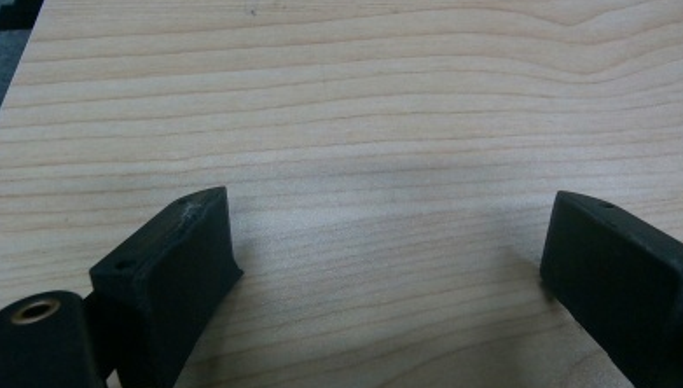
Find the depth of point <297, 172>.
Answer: Approximately 11.4 centimetres.
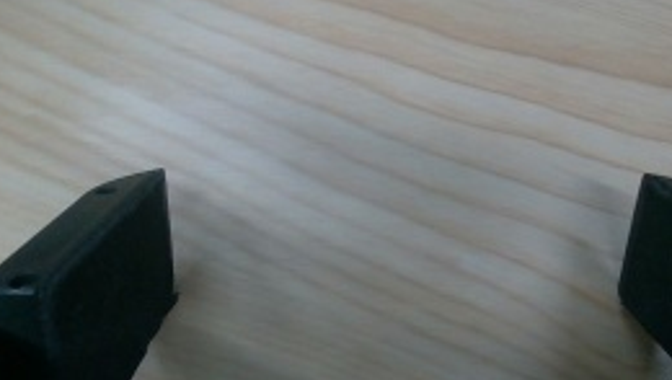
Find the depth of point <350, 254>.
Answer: Approximately 10.5 centimetres.
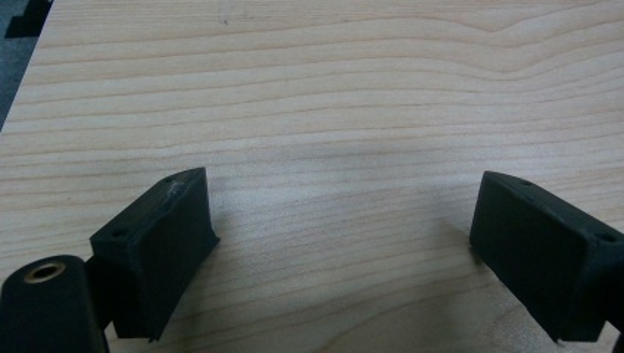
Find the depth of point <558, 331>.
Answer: Approximately 6.4 centimetres.
